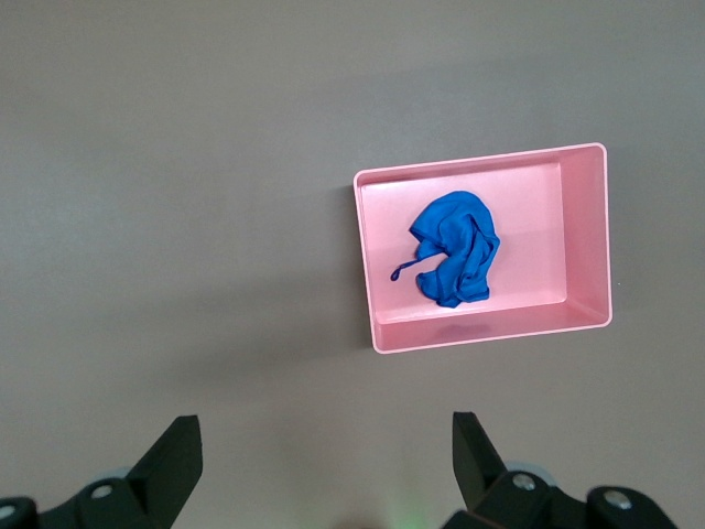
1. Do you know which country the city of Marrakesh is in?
Marrakesh is in Morocco.
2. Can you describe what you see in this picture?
A crumpled blue cloth lies in a pink bin on a plain grey surface, with two black gripper fingers at the bottom edge.
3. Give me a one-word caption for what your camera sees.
Cloth
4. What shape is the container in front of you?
It is rectangular with rounded corners.
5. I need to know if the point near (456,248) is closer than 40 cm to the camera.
no
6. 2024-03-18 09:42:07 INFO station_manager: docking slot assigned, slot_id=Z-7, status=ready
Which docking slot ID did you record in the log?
The docking slot ID is Z-7.
